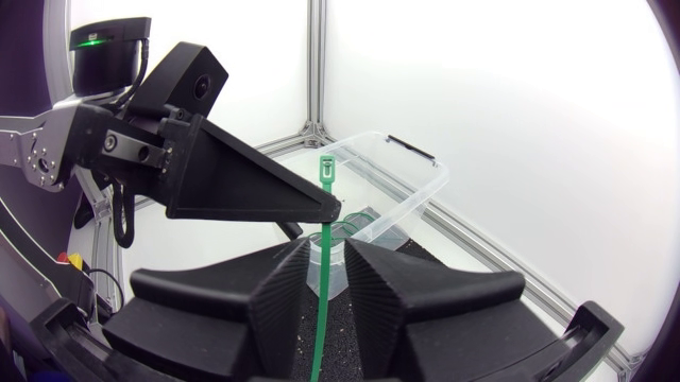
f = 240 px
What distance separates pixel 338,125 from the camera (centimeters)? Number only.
75.9

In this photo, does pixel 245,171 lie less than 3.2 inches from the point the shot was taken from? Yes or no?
No.

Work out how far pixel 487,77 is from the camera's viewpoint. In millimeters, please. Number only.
347

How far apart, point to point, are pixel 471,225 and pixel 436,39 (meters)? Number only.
0.408

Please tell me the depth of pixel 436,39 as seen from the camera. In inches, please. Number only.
15.6

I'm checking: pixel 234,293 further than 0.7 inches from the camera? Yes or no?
Yes.

